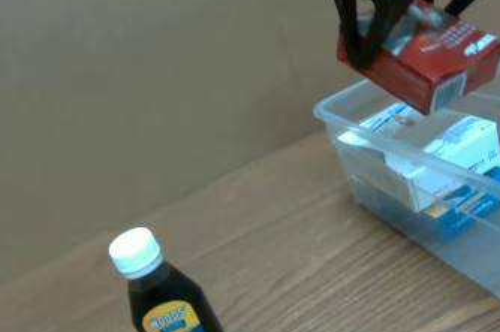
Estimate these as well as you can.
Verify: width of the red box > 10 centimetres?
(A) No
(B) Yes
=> (A)
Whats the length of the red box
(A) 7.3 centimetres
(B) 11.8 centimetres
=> (A)
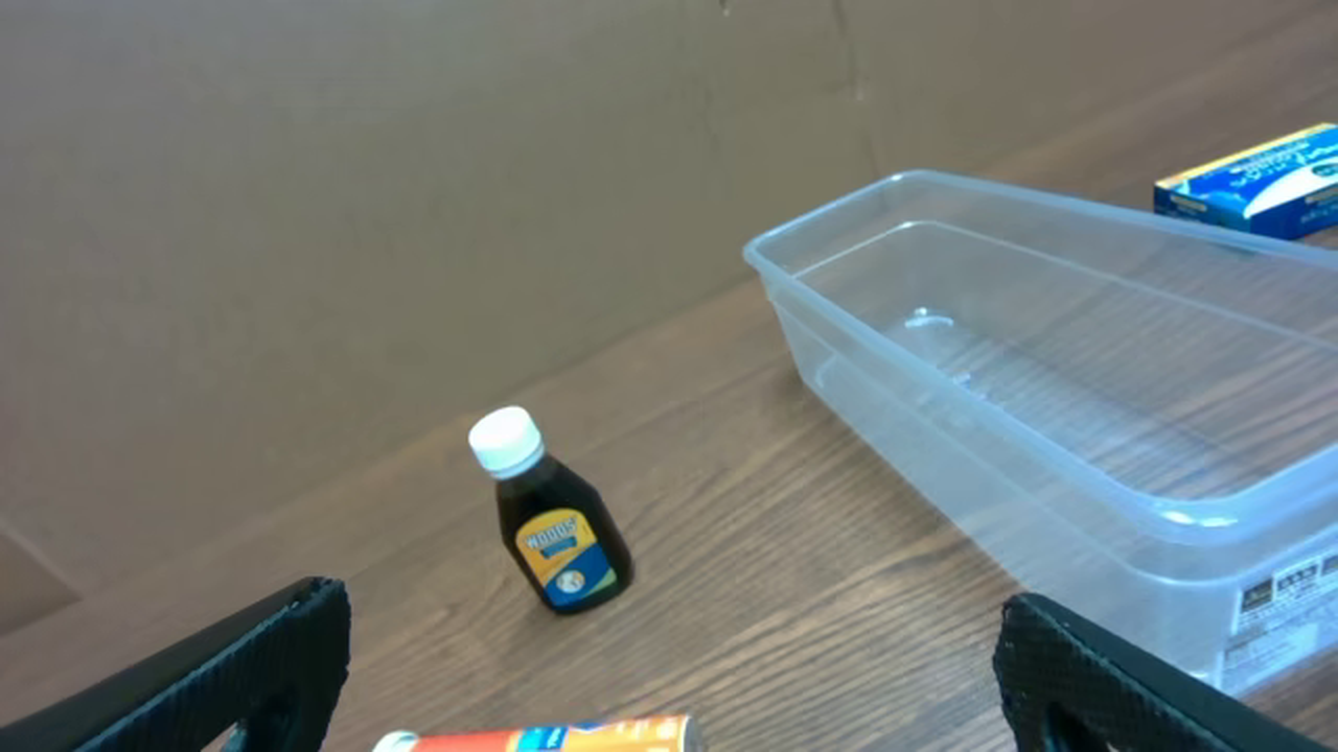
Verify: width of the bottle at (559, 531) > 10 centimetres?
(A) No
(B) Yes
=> (A)
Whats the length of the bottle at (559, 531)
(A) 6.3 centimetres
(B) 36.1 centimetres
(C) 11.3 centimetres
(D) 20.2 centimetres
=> (C)
